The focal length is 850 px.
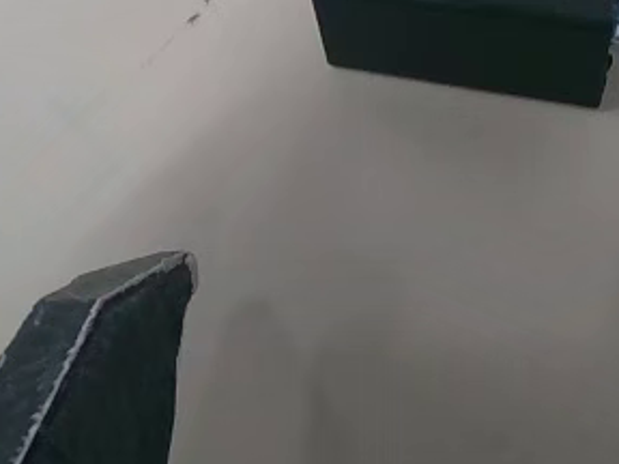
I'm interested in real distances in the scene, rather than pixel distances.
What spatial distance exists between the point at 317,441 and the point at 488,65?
0.059 m

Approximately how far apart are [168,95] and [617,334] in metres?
0.079

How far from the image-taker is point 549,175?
4.78 inches

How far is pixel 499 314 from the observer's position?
0.111 metres

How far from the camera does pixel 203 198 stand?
129 mm

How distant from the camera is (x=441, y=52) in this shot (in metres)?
0.125

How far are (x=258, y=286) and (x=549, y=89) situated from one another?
52 millimetres

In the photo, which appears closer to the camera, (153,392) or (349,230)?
(153,392)

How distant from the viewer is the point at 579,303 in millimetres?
110

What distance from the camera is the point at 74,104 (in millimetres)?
142

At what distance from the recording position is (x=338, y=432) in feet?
0.345

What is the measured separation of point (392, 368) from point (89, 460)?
0.157ft

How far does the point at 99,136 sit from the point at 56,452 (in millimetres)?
81

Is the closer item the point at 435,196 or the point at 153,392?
the point at 153,392

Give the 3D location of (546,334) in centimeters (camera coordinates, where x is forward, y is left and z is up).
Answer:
(10.8, -3.1, -1.3)

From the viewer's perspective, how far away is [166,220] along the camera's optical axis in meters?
0.129

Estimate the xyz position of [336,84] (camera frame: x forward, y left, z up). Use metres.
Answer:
(0.135, -0.004, 0.024)

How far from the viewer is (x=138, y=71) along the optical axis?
143mm

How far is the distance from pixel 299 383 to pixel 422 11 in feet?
0.176

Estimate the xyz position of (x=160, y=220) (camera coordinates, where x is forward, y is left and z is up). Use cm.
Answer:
(12.9, 2.2, 0.2)
